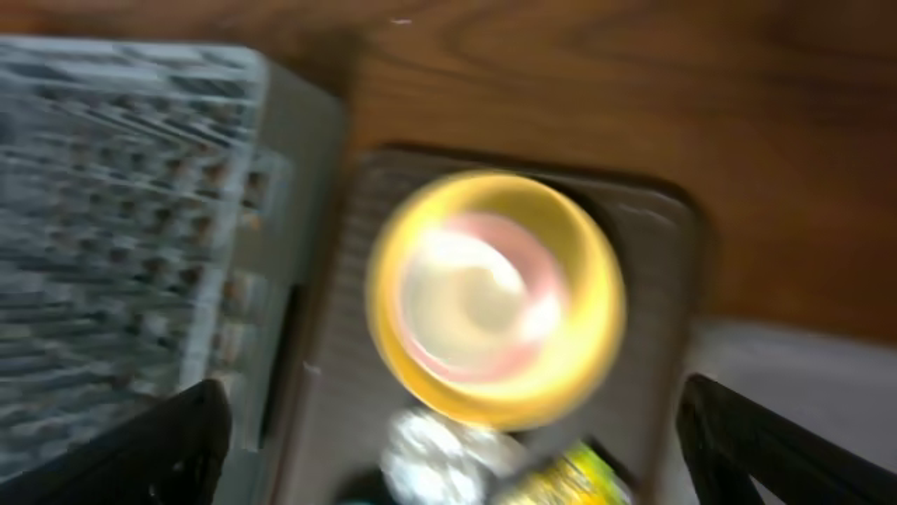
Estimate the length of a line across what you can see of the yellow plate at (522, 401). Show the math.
Actual size ≈ 18.5 cm
Edge pixels: (470, 422), (519, 177)
Size in the image = √((519 - 470)² + (422 - 177)²) = 250 px
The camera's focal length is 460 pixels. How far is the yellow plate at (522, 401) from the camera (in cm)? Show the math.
Distance from the camera = focal length × actual size / size in the image = 460 × 18.5 / 250 = 34.0 cm
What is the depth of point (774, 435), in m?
0.07
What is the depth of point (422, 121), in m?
0.39
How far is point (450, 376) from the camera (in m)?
0.32
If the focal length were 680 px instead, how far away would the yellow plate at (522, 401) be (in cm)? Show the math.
Distance from the camera = focal length × actual size / size in the image = 680 × 18.5 / 250 = 50.3 cm
